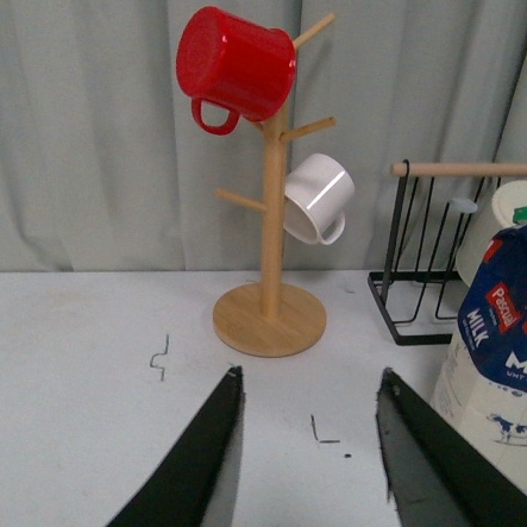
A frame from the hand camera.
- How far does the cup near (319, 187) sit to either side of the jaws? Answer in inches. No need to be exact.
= right by 2
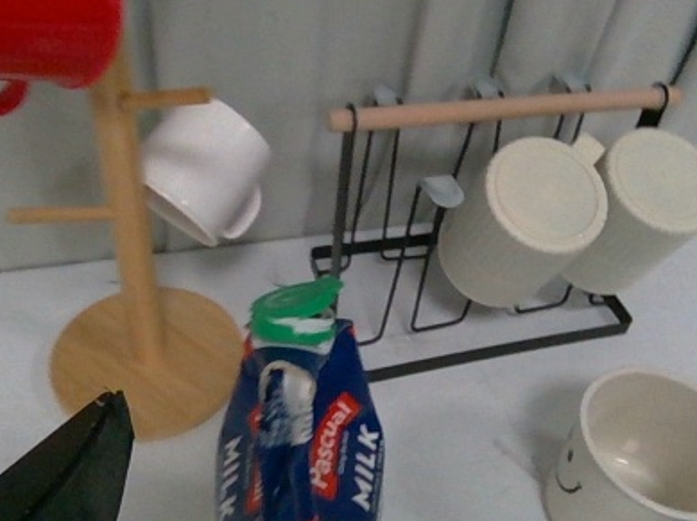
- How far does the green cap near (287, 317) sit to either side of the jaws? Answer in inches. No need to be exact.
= left by 1
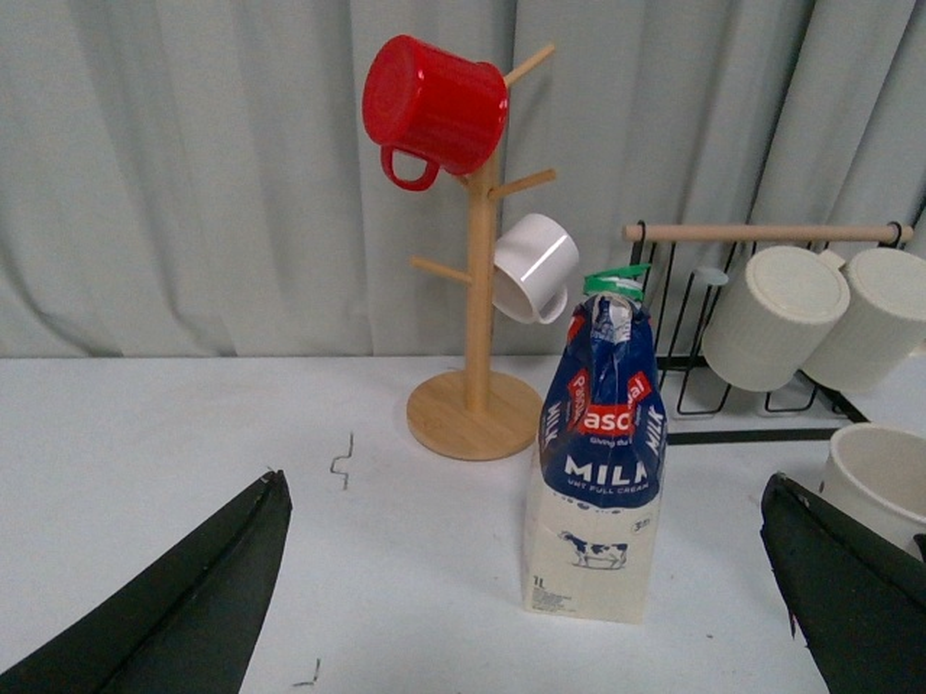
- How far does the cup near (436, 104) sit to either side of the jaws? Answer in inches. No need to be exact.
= left by 1
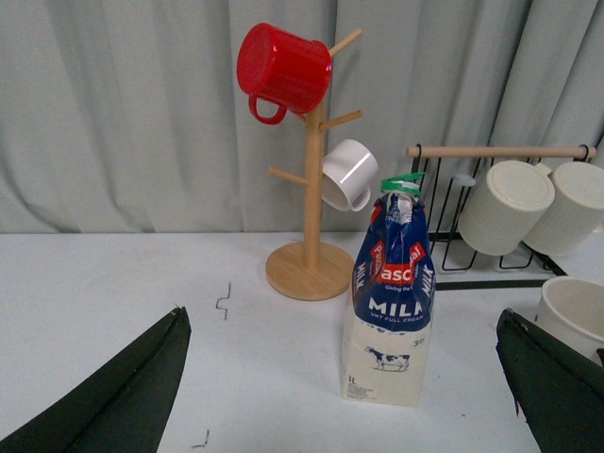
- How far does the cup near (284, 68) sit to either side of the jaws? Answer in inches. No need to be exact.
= left by 1
